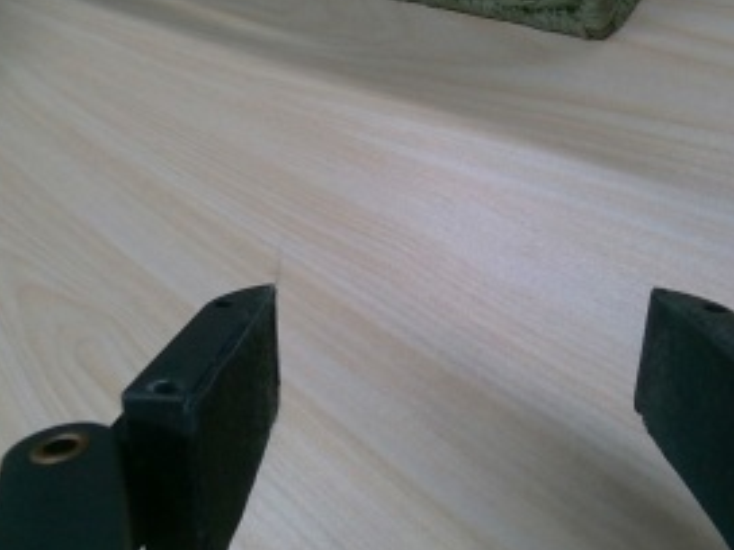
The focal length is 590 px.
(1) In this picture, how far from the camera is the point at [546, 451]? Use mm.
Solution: The point at [546, 451] has a depth from the camera of 133 millimetres.
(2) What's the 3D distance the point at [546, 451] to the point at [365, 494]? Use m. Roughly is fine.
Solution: The real-world distance between the point at [546, 451] and the point at [365, 494] is approximately 0.05 metres.
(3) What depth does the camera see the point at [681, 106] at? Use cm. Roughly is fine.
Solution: Relative to the camera, the point at [681, 106] sits at a depth of 16 centimetres.
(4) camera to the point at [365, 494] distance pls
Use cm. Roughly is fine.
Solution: The z-distance from the camera to the point at [365, 494] is 15 centimetres.
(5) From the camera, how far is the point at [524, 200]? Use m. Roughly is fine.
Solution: In camera coordinates, the point at [524, 200] has a depth of 0.16 metres.
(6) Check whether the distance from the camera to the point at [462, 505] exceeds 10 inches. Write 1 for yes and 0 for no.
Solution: 0
